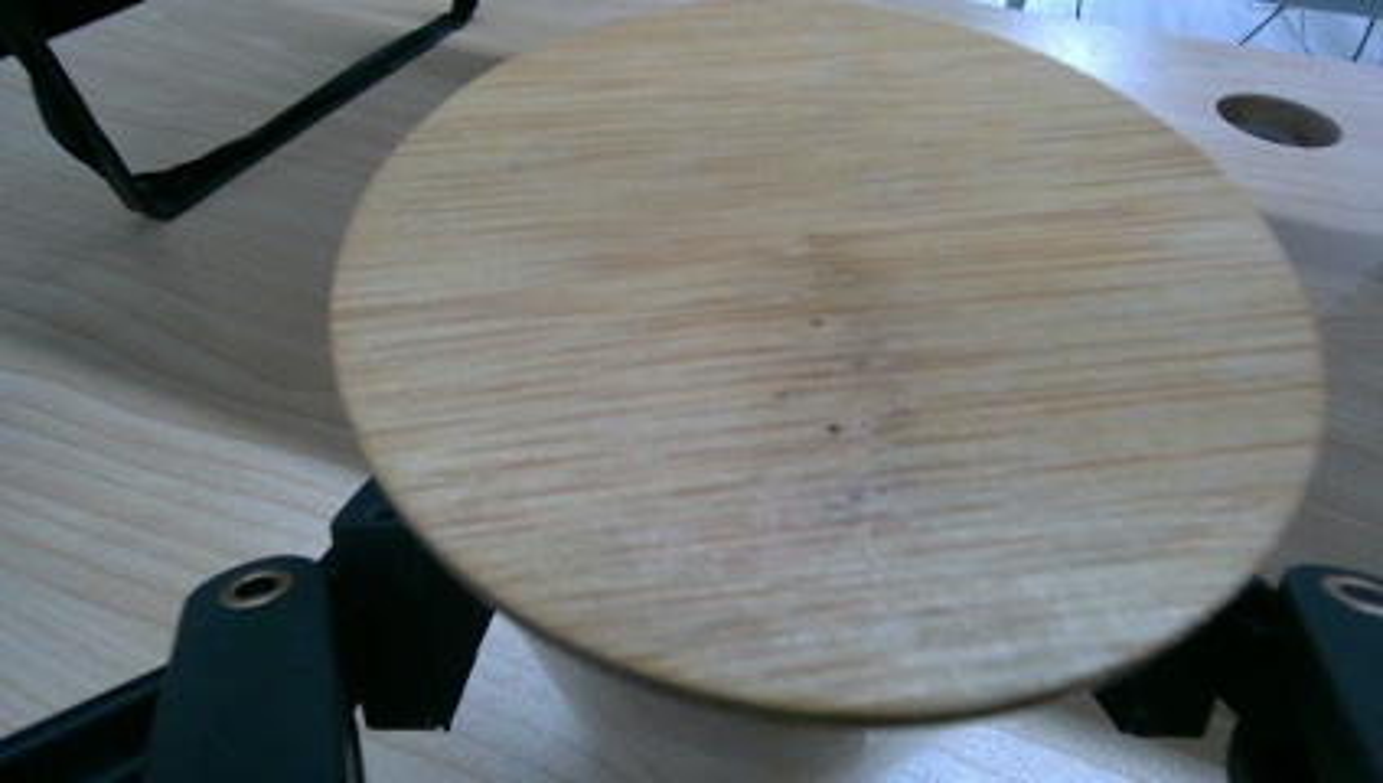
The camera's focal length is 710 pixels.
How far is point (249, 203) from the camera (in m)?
0.28
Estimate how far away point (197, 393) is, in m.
0.21
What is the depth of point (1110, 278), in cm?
7.3
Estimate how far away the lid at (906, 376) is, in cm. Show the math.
Physical span: about 9.4 cm
Edges: (345, 247), (1308, 470)
Span in pixels = sqrt((1308 - 345)^2 + (470 - 247)^2) = 988 px
Distance from the camera = focal length * physical span / span in pixels = 710 * 9.4 / 988 = 6.8 cm
